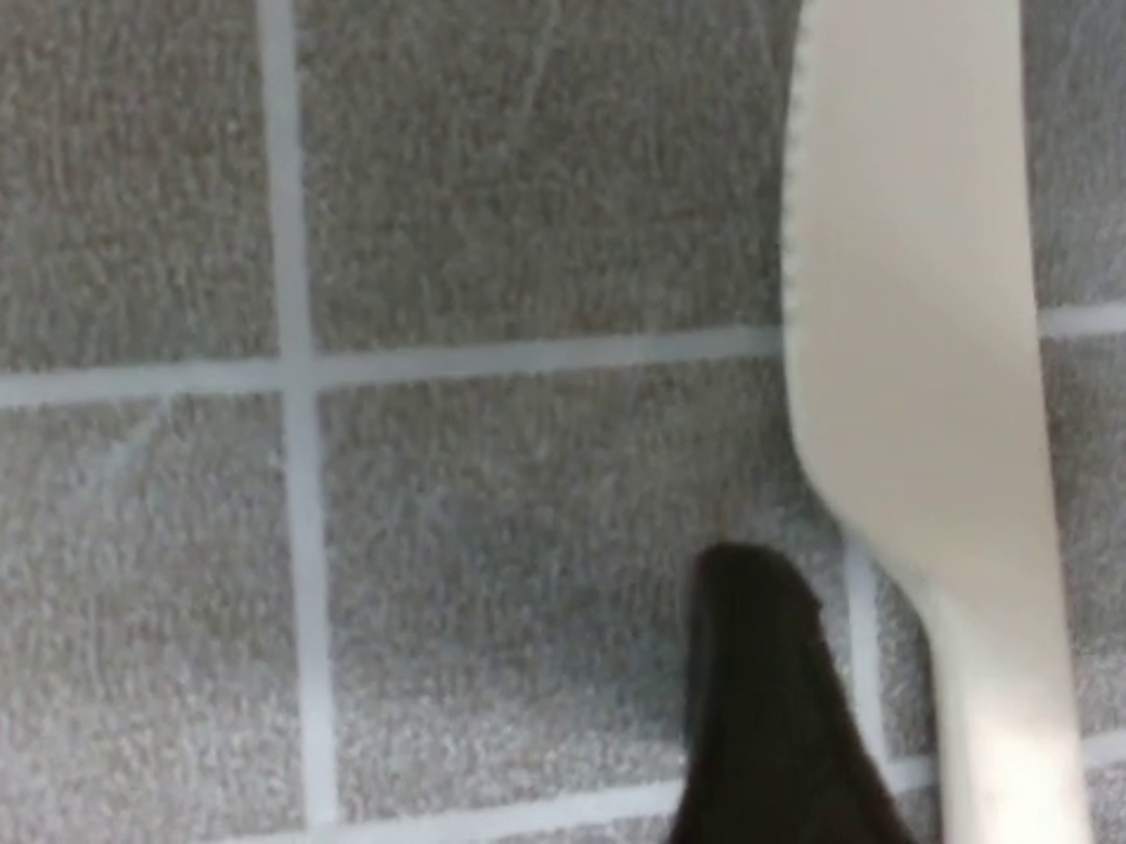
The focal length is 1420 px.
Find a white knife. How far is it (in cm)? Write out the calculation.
Position in the image: (926, 299)
Endpoints: (782, 289), (1032, 273)
Span in pixels = √((1032 - 782)² + (289 - 273)²) = 251 px
Actual span ≈ 2.1 cm
Depth = focal length · actual span / span in pixels = 1420 · 2.1 / 251 = 11.9 cm
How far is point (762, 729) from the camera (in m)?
0.083
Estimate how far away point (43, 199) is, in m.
0.111
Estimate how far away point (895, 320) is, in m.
0.118
